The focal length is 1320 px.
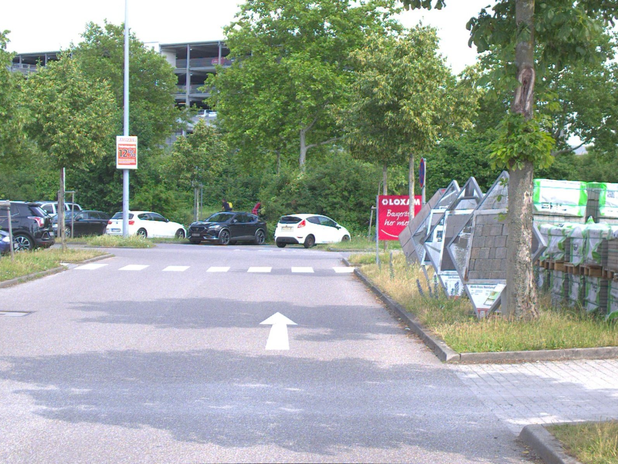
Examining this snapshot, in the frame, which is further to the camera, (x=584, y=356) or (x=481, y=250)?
(x=481, y=250)

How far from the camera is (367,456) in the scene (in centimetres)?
814

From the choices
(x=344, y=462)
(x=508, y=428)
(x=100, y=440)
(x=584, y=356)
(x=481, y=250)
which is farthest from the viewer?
(x=481, y=250)

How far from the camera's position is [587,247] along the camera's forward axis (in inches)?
687

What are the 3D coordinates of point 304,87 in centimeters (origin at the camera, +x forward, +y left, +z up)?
(7454, 26, 805)

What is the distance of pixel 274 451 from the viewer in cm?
821

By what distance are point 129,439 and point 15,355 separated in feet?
15.6

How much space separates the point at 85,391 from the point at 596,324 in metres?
5.87

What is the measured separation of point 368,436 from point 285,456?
0.87m

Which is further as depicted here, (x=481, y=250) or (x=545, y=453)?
(x=481, y=250)

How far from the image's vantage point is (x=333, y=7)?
244 ft

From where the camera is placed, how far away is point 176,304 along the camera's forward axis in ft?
65.0

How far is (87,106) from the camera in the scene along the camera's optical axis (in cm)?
3588

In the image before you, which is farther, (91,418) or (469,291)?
(469,291)

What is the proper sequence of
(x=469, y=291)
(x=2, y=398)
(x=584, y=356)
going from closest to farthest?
(x=2, y=398), (x=584, y=356), (x=469, y=291)

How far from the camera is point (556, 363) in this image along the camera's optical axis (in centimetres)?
1258

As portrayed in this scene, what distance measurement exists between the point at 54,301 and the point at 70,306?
847 millimetres

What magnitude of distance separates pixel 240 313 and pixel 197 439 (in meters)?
9.75

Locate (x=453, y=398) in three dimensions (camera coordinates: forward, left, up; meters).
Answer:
(10.53, -1.15, -1.31)

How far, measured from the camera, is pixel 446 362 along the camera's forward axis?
13.0 metres

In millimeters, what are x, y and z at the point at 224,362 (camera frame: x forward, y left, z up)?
(12673, 807, -1245)

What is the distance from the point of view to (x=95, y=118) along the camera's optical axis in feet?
115

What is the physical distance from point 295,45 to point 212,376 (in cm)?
6499
